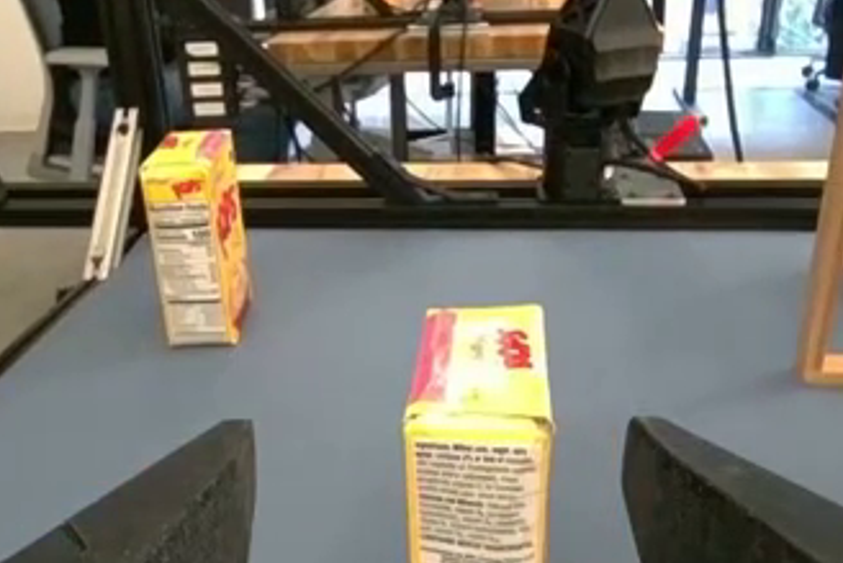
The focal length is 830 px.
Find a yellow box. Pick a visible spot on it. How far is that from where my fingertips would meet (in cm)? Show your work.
Where the fingertips would meet: pixel (462, 458), depth ≈ 10.9 cm
Yellow box: pixel (479, 394), depth ≈ 24.3 cm
Ahead = object depth − fingertip depth = 24.3 − 10.9 = 13.4 cm
Right of the fingertips ≈ 1.8 cm
Down from the fingertips ≈ 0.4 cm
Straight-line distance = √(ahead² + right² + down²) = √(13.4² + 1.8² + 0.4²) = 13.5 cm
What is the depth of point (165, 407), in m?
0.48
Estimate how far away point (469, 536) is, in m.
0.25
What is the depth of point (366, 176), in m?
0.70
